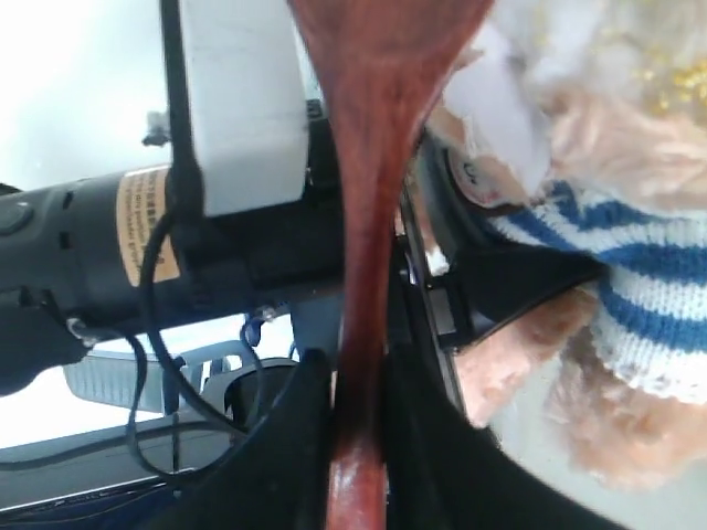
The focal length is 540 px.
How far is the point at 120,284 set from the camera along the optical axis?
6.39 inches

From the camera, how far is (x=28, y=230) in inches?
6.47

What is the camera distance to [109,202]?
0.539 feet

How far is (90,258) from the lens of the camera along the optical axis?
162 mm

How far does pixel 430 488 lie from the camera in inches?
2.63

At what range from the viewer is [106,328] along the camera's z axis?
170 millimetres

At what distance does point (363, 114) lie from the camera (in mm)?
108

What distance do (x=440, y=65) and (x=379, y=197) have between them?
2.8 cm

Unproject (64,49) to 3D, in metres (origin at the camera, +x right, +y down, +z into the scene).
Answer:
(-0.359, -0.242, 0.689)

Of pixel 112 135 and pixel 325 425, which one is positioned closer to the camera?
pixel 325 425

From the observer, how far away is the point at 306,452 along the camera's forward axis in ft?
0.262

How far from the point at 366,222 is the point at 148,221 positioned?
0.259 ft

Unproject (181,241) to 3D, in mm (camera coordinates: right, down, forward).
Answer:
(-49, 0, 157)

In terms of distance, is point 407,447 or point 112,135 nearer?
point 407,447

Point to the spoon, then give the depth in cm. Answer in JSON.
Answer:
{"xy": [369, 167], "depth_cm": 11.0}

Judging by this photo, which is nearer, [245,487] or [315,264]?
[245,487]

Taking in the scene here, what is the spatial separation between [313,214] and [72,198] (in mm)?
75
